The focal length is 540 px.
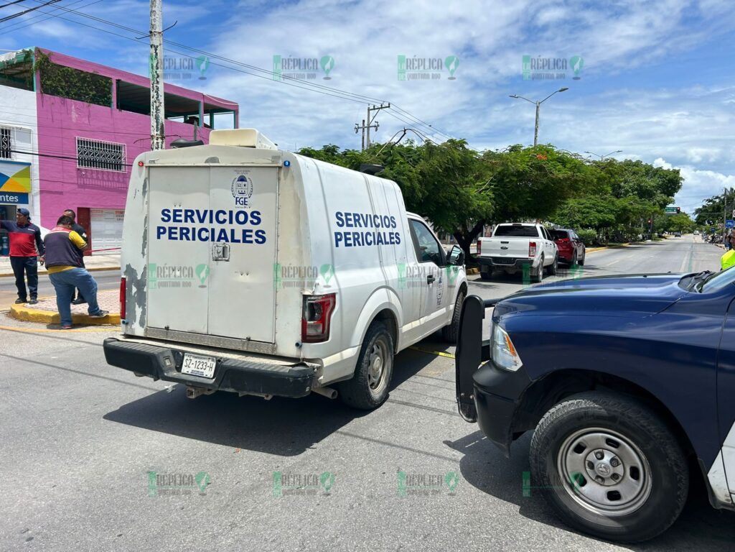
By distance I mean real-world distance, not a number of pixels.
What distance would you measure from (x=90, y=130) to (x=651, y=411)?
86.4ft

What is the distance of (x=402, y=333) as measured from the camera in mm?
5504

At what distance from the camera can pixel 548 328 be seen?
3.11 meters

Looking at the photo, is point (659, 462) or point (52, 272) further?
point (52, 272)

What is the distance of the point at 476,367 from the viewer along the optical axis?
12.8 ft

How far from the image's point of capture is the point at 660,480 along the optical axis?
2795 millimetres

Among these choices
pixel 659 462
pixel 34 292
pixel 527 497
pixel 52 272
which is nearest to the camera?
pixel 659 462

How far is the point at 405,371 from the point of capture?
6.41m

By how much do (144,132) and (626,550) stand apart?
27.6 metres

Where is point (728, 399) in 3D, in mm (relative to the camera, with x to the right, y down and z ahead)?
(1710, 587, 2582)

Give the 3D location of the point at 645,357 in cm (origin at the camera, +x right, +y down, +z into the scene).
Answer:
(143, 42, 279)

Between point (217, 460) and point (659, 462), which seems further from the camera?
point (217, 460)

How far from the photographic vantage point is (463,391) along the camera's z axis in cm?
392

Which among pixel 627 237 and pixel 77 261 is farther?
pixel 627 237

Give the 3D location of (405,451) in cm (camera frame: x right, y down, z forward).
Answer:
(29, 133, 413)

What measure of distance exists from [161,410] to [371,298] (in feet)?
7.16

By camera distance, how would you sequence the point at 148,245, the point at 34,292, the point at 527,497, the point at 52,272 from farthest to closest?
the point at 34,292
the point at 52,272
the point at 148,245
the point at 527,497

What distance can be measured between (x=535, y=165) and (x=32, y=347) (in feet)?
53.0

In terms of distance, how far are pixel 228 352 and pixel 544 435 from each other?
2.50 m

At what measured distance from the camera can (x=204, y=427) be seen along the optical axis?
4.55 meters

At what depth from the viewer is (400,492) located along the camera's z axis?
3.50 metres

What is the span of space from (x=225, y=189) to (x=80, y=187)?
904 inches

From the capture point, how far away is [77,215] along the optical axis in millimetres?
24203
